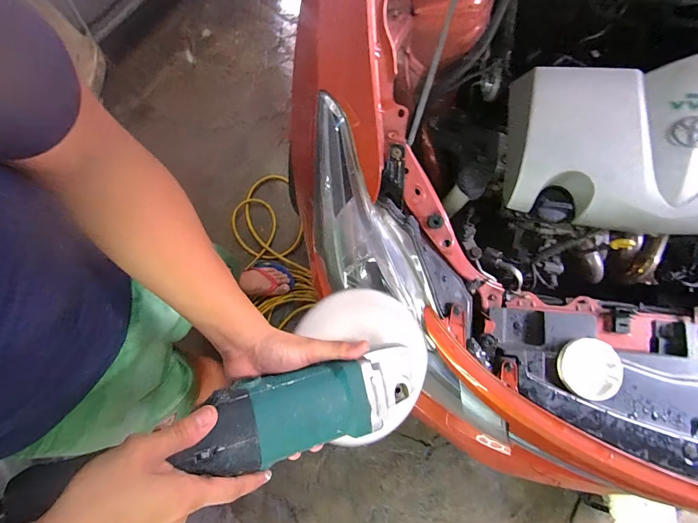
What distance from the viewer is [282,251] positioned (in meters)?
1.34

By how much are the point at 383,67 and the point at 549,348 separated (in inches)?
21.24

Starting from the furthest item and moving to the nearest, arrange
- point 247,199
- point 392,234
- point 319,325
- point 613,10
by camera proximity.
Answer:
1. point 247,199
2. point 613,10
3. point 392,234
4. point 319,325

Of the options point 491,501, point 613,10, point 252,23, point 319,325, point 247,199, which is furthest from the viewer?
point 252,23

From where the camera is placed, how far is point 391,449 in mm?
1182

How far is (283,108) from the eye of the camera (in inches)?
60.40

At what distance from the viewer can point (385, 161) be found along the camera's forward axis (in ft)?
1.82

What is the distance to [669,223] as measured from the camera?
57.4 centimetres

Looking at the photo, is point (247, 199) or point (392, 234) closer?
point (392, 234)

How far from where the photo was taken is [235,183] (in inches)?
55.01

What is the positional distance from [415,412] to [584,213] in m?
0.49

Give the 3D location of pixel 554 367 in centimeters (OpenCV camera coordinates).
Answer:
(34.4, 17.8, 58.7)

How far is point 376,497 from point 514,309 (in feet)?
2.83

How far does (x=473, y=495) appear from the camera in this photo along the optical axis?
1134 millimetres

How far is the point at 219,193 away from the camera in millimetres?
1386

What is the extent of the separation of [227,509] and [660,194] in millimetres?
1416

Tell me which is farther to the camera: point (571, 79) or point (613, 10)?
point (613, 10)

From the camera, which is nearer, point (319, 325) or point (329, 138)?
point (319, 325)

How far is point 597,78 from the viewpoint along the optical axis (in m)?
0.52

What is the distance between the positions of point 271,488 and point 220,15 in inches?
78.96

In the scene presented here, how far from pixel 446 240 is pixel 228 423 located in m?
0.42

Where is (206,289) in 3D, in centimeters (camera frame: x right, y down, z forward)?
(-14.3, 2.8, 35.1)

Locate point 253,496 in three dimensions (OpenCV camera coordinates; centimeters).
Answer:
(-31.4, 77.4, 115.3)
